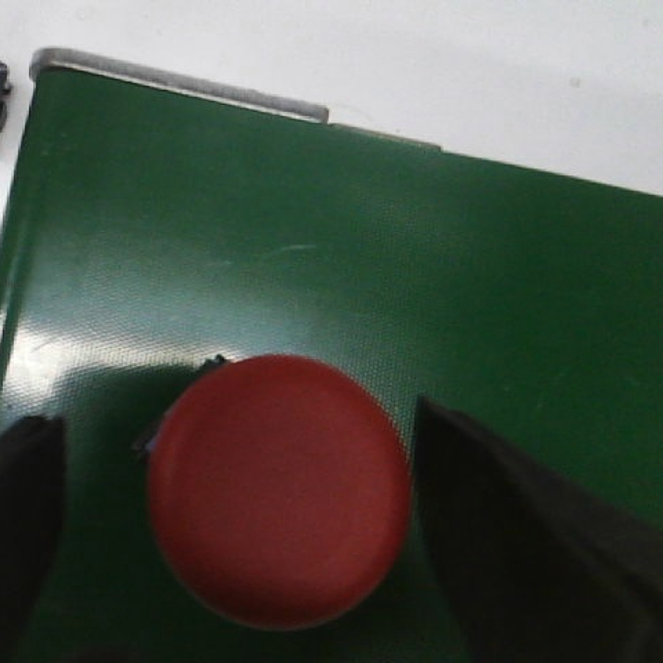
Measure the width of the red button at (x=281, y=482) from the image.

about 0.043m

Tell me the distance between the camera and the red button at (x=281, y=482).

about 0.109m

